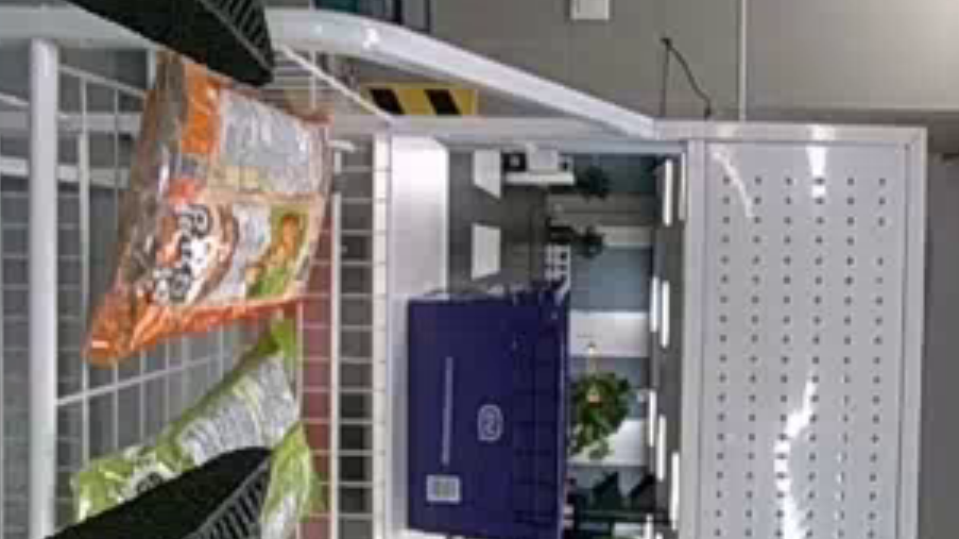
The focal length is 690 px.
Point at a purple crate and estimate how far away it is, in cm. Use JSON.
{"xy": [489, 400], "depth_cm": 142.9}
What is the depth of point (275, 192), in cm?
40.9
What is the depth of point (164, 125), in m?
0.326
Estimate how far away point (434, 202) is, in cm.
160.1
